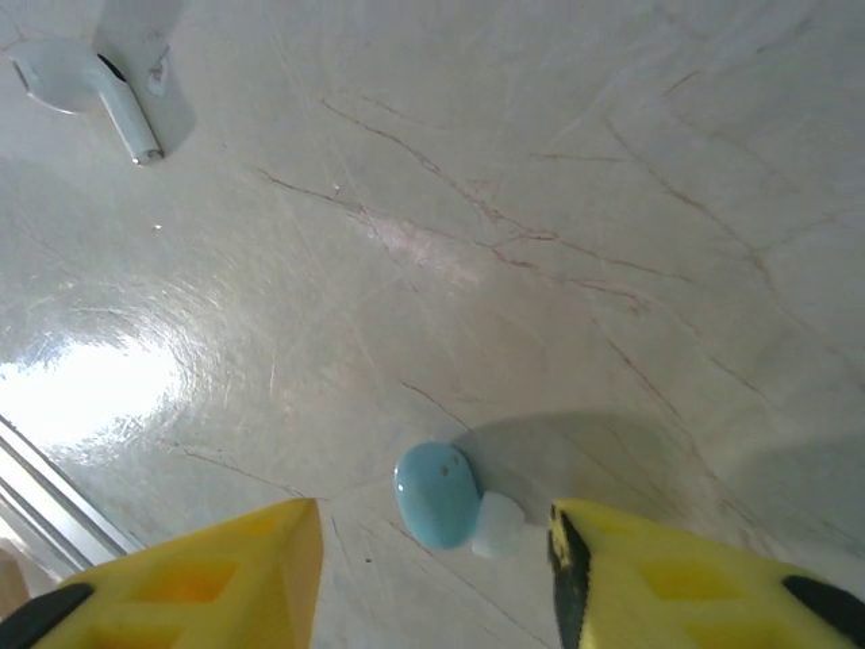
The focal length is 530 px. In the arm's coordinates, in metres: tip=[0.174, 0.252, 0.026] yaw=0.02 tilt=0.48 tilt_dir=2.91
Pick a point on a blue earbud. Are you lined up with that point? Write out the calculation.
Blue earbud: at (435, 496)
Where the gripper would land: (458, 493)
Offset right in the image: about -0.004 m
Offset up in the image: about -0.001 m
Image right, in the arm's axes = (cos(yaw), sin(yaw)) = (cos(0.02), sin(0.02)) = (1.000, 0.020)
Image up, in the arm's axes = (-sin(yaw), cos(yaw)) = (-0.020, 1.000)
Move = offset right * image right + offset up * image up = -0.004 * (1.000, 0.020) + (-0.001) * (-0.020, 1.000) = (-0.004, -0.001) m
Goal = tip + move = (0.174, 0.252) + (-0.004, -0.001) = (0.170, 0.251) m
Length of the move = sqrt((-0.004)^2 + (-0.001)^2) = 0.004 m
Lined up (within 0.02 m)? 0.004 < 0.02, so yes
